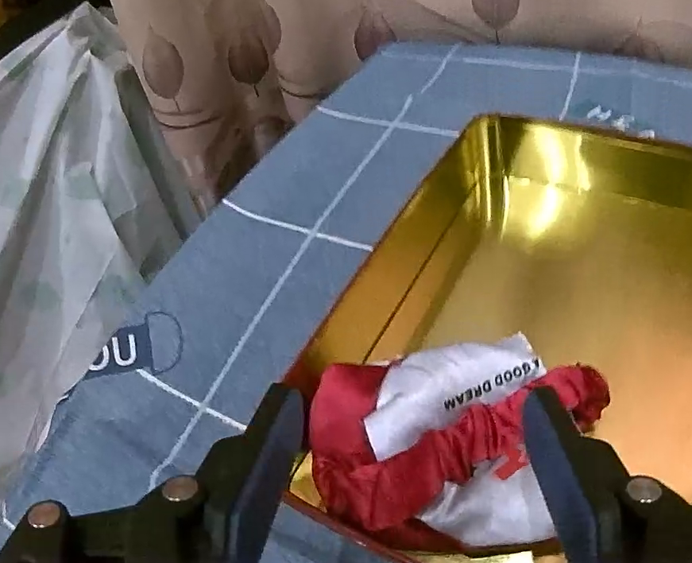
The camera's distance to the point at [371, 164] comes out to 339mm.
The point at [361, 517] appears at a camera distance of 141mm.
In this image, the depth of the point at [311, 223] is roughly 310mm.
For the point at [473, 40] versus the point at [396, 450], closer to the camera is the point at [396, 450].
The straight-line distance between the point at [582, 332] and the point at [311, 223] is 178mm.
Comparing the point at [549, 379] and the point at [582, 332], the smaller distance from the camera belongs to the point at [549, 379].
